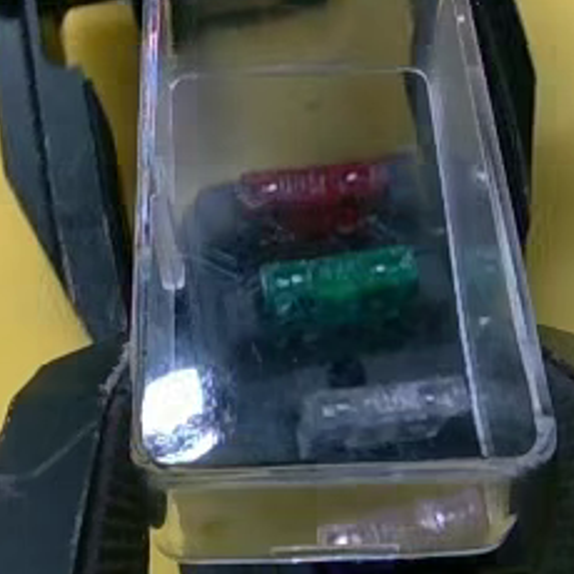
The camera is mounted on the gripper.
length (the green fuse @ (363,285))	1.6 cm
